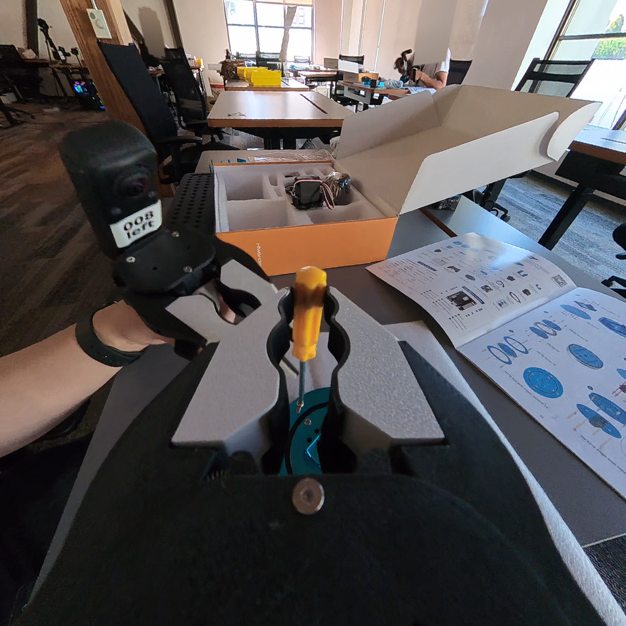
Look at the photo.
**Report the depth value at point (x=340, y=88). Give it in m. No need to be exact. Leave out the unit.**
4.27

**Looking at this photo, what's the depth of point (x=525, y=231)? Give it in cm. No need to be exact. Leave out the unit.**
214

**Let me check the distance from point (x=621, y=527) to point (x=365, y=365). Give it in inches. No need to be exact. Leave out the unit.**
12

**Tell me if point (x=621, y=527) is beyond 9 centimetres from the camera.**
Yes.

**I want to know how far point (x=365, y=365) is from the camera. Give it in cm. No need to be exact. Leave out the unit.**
8

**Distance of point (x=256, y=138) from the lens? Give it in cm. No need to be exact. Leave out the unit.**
410

